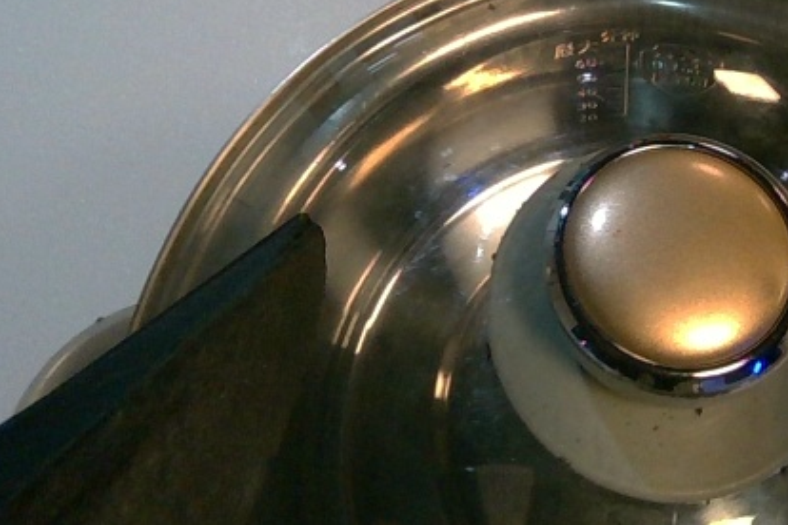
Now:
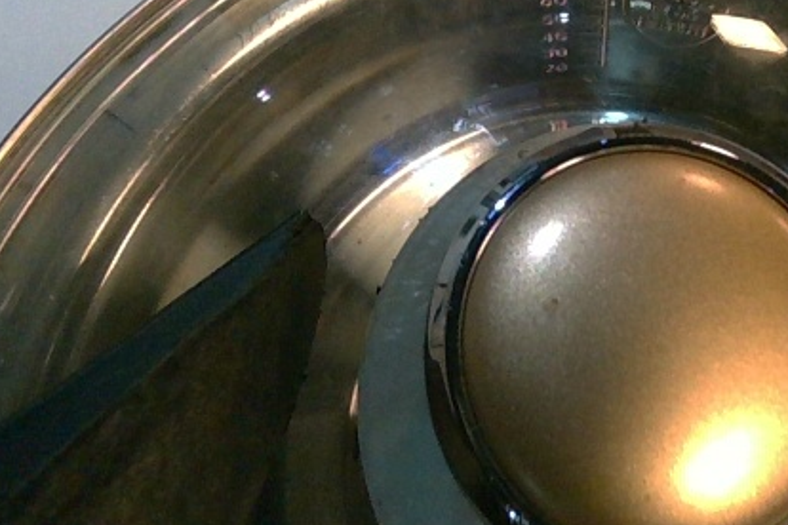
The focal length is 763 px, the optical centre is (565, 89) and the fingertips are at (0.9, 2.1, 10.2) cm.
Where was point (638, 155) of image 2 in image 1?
[664, 151]
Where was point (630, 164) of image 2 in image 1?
[660, 156]
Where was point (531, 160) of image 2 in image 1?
[595, 161]
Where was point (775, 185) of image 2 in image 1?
[750, 166]
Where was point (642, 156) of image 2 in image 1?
[667, 152]
